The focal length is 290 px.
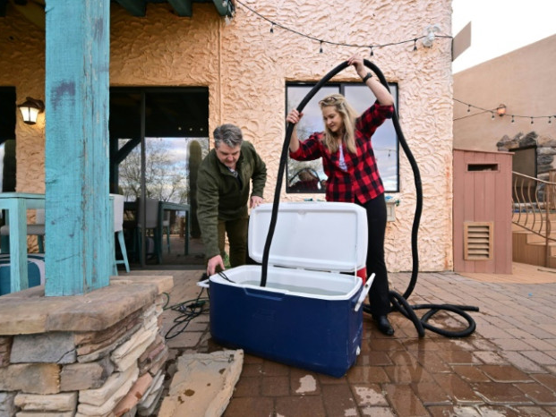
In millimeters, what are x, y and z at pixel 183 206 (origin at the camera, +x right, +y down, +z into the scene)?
(-1530, -36, 4806)

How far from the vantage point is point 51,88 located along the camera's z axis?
1.10 metres

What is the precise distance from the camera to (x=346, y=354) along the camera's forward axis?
134cm

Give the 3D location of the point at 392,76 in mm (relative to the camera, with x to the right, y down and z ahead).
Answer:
(1472, -1691, 3673)

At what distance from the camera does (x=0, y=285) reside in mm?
2255

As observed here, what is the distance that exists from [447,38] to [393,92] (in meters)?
0.94

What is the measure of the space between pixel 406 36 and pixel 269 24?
1.75 m

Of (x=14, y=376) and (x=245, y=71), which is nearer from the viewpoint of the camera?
(x=14, y=376)

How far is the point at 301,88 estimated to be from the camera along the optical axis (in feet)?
12.4

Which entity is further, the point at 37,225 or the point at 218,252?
the point at 37,225

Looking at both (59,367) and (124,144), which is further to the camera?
(124,144)

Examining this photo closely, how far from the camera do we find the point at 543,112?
7013 mm

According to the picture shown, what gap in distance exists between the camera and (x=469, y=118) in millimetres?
8426

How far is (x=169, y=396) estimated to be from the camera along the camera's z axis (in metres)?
1.21

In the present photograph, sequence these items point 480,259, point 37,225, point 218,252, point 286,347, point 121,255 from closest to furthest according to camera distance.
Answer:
point 286,347
point 218,252
point 37,225
point 480,259
point 121,255

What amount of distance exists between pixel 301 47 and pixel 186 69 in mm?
1472

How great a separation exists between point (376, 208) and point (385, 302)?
664 mm

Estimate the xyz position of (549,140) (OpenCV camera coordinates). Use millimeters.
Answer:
(6713, -1693, 6914)

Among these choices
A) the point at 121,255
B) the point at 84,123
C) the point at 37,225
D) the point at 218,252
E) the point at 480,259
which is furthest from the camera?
the point at 121,255

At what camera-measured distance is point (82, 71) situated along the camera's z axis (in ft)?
3.63

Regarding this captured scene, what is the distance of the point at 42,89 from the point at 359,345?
15.3 feet

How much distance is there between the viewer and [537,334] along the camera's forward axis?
6.13ft

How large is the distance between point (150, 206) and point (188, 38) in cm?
226
